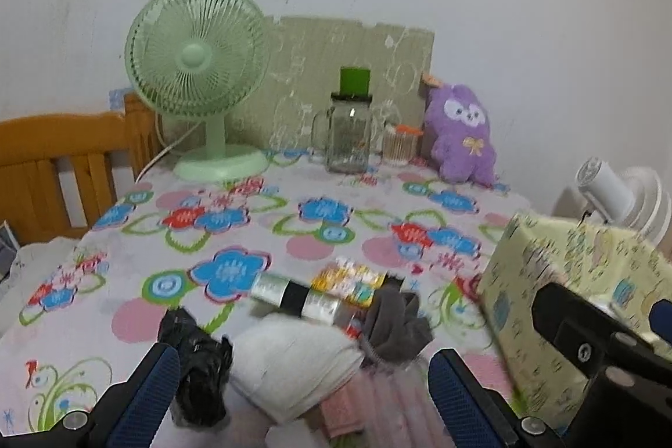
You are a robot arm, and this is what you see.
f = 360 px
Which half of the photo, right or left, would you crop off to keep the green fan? Right.
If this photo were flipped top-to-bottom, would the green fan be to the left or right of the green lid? Left.
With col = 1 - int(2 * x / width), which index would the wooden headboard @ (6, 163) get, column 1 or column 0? Column 1.
